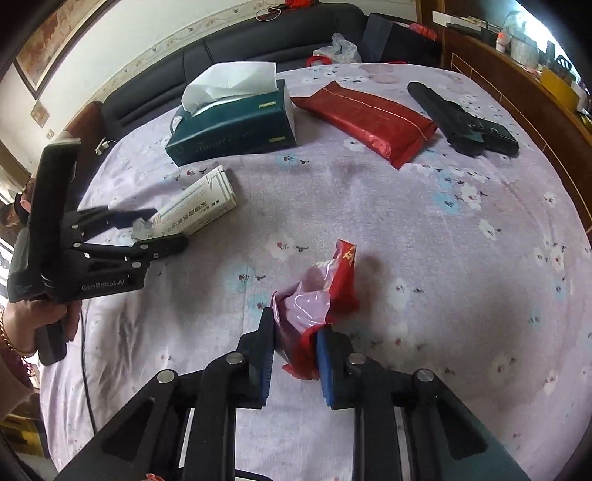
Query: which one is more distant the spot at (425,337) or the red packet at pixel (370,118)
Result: The red packet at pixel (370,118) is further away.
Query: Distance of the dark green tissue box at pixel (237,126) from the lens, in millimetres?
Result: 195 millimetres.
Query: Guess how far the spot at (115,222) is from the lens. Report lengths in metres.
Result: Roughly 0.185 metres.
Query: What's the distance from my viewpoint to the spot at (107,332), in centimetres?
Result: That's 18.0 centimetres.
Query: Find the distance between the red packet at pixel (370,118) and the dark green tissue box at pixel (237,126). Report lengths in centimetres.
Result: Around 13.7 centimetres.
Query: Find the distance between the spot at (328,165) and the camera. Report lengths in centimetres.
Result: 19.2 centimetres, roughly.
